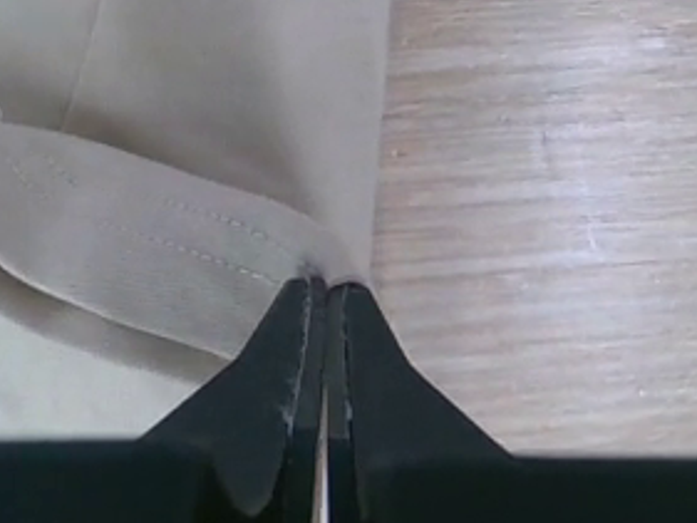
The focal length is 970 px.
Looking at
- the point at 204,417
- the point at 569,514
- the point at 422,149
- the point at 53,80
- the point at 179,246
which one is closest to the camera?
the point at 569,514

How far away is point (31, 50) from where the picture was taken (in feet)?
0.593

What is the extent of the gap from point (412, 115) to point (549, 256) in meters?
0.044

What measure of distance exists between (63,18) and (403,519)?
0.163 m

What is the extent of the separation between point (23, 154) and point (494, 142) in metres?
0.094

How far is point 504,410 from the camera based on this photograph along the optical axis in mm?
224

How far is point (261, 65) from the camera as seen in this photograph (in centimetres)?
18.3

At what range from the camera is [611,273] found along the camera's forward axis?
0.213 metres

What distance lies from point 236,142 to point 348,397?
0.098 meters

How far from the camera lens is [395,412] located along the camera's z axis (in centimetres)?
9.3

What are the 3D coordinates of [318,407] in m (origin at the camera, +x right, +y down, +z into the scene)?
(-0.003, 0.014, 0.097)

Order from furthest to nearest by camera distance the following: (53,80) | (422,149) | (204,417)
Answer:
(422,149), (53,80), (204,417)

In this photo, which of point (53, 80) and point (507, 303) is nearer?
point (53, 80)

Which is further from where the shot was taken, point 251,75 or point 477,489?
point 251,75

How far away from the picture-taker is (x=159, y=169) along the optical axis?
0.165 m

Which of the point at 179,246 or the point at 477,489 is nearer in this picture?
the point at 477,489

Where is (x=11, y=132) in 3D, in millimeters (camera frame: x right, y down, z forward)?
(-58, -22, 165)

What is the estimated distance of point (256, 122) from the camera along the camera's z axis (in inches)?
7.28

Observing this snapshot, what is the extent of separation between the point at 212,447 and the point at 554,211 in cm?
13.8

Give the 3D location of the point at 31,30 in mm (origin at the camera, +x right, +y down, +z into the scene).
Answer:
(-60, -43, 180)

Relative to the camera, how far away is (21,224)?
0.524 ft

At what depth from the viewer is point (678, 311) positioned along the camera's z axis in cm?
21.7

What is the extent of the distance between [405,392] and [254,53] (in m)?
0.101
